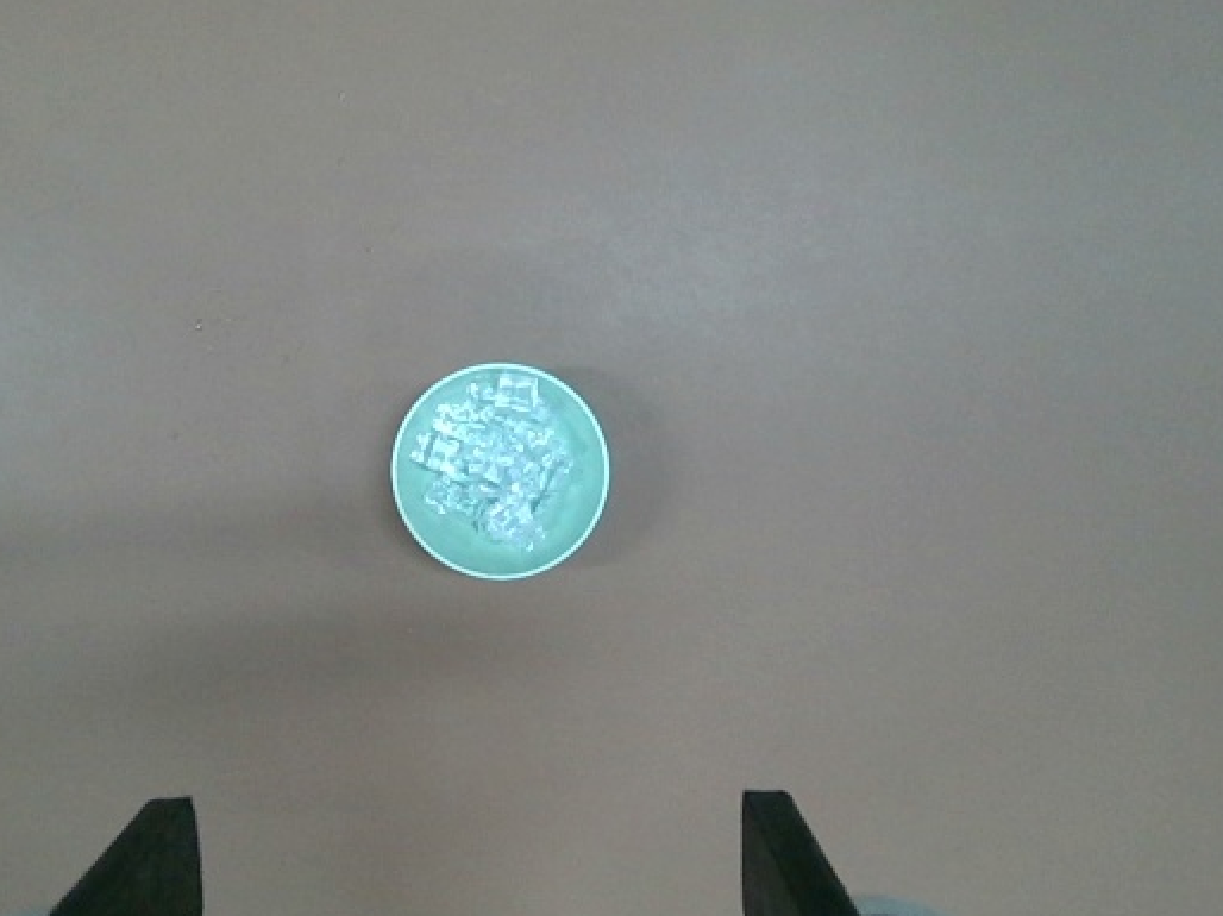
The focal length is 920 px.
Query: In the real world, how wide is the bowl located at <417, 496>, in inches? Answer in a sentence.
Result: In reality, the bowl located at <417, 496> is 5.4 in wide.
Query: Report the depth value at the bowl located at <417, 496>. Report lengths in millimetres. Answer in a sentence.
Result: The distance from the camera to the bowl located at <417, 496> is 590 mm.
